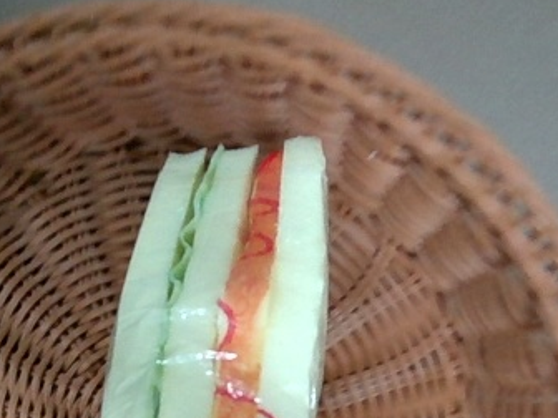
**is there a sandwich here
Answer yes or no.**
Yes

